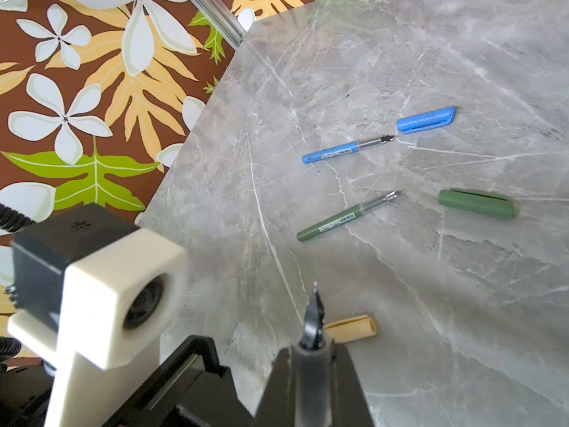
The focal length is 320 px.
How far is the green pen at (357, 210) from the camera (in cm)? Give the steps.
Physical size: about 12.1 cm
Edge pixels: (297, 237), (400, 192)
Size in pixels = sqrt((400 - 297)^2 + (237 - 192)^2) = 112 px
Distance from the camera = focal length * physical size / size in pixels = 320 * 12.1 / 112 = 34.6 cm
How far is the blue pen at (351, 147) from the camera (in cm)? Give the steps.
Physical size: about 12.0 cm
Edge pixels: (301, 159), (395, 137)
Size in pixels = sqrt((395 - 301)^2 + (159 - 137)^2) = 97 px
Distance from the camera = focal length * physical size / size in pixels = 320 * 12.0 / 97 = 39.6 cm
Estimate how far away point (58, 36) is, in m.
0.555
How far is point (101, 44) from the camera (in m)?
0.603
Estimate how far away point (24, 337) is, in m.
0.106
